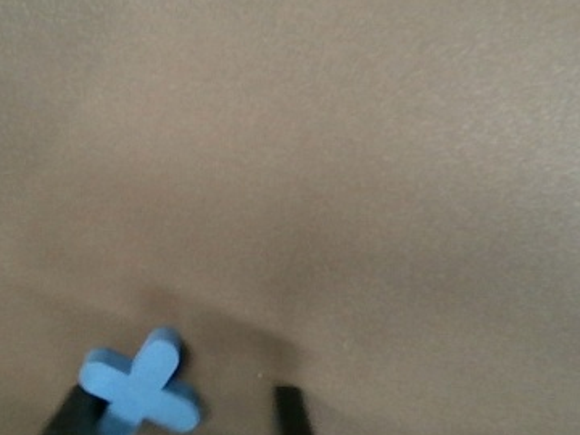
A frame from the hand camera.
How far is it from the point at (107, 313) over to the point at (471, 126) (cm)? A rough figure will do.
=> Roughly 9 centimetres
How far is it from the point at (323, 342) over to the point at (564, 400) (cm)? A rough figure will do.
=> Roughly 6 centimetres
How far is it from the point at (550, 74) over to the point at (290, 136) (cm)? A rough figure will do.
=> Roughly 6 centimetres
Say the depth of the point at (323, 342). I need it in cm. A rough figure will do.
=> Roughly 15 centimetres
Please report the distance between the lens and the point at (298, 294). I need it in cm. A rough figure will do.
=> Roughly 15 centimetres
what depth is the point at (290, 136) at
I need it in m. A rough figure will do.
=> Roughly 0.14 metres
